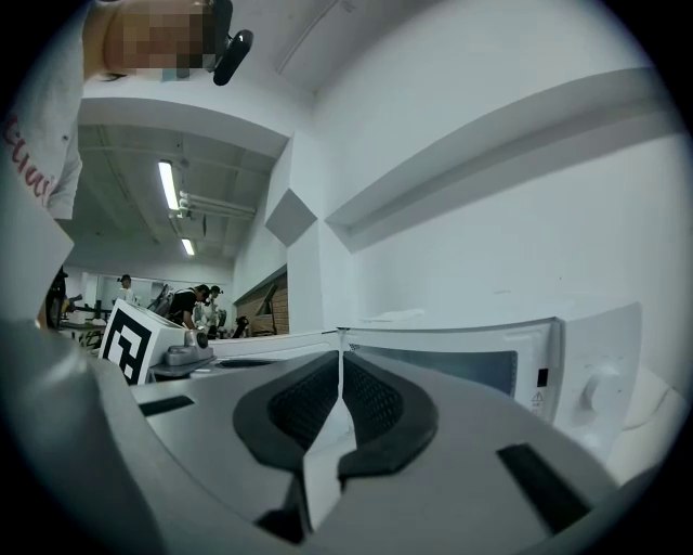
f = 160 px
Please report the distance between the lens and the spot at pixel (212, 214).
[A] 4013 millimetres
[B] 2484 millimetres
[B] 2484 millimetres
I'd like to know the distance between the spot at pixel (206, 172) and the spot at pixel (236, 377).
[A] 1957 millimetres
[B] 3474 millimetres
[B] 3474 millimetres
Is the spot at pixel (397, 281) at a shallower depth than the spot at pixel (236, 377)?
[A] No
[B] Yes
[A] No
Please tell me whether the spot at pixel (221, 234) or the spot at pixel (206, 172) is farther from the camera.
[A] the spot at pixel (221, 234)
[B] the spot at pixel (206, 172)
[A] the spot at pixel (221, 234)
